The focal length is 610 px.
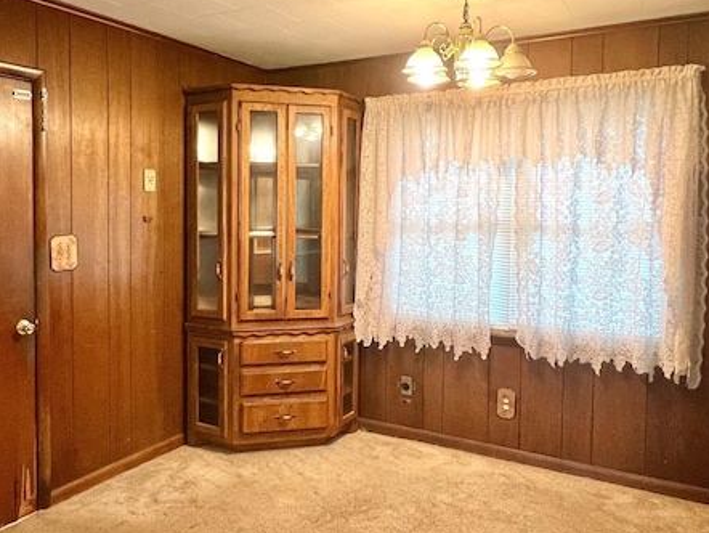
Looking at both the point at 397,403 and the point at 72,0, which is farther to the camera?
the point at 397,403

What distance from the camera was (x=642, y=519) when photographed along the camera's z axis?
10.0 feet

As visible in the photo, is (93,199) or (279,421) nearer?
(93,199)

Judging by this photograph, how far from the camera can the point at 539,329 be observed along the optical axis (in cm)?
343

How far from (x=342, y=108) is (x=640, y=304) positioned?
1.93 m

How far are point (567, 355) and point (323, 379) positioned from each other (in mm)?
1376

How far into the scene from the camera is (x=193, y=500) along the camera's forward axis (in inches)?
119

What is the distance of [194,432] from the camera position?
12.1ft

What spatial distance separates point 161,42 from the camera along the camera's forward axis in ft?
11.0

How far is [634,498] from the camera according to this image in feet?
10.7

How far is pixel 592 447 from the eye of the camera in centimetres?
349

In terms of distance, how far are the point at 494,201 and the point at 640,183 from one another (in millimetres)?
721

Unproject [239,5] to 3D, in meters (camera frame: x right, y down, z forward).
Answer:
(-0.55, -1.26, 2.84)

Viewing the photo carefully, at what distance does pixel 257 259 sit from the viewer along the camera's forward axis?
11.7ft

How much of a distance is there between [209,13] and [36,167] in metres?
1.13

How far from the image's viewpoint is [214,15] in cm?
298

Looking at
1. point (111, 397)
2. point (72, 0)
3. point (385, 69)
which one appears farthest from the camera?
point (385, 69)

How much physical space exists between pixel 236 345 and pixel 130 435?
756mm

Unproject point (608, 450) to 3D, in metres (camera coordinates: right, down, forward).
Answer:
(1.35, 0.97, 3.45)

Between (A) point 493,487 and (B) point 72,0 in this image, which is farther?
(A) point 493,487

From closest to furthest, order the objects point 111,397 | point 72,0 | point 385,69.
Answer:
point 72,0 < point 111,397 < point 385,69

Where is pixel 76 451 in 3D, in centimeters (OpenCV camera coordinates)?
(-141, 93, 303)

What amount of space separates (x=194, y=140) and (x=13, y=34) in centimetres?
118
